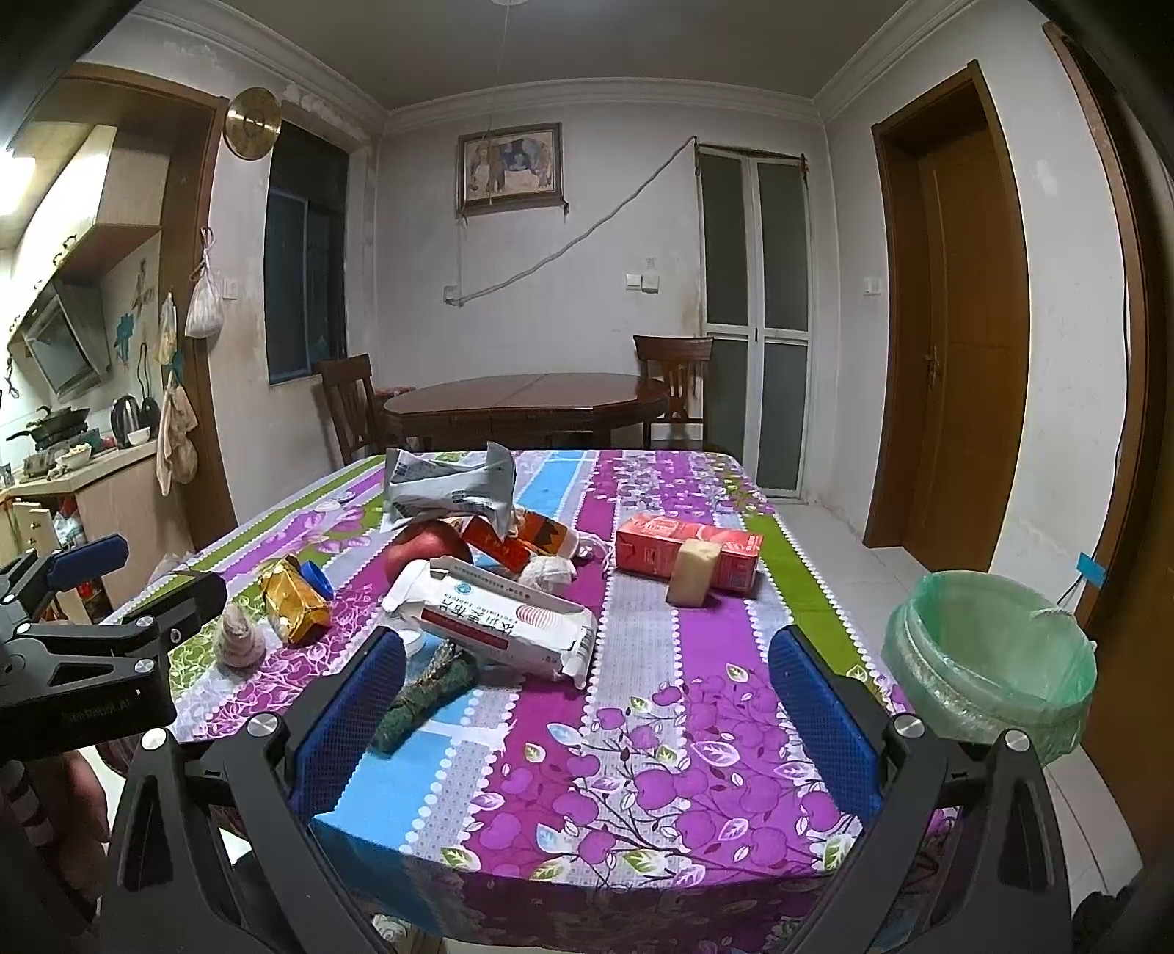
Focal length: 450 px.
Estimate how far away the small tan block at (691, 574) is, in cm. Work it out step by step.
Physical size ≈ 5.4 cm
Edge pixels: (682, 606), (702, 541)
Size in pixels = sqrt((702 - 682)^2 + (606 - 541)^2) = 68 px
Depth = focal length * physical size / size in pixels = 450 * 5.4 / 68 = 35.7 cm
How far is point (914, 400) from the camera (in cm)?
164.5
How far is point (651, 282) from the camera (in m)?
2.140
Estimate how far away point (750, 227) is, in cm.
203.0
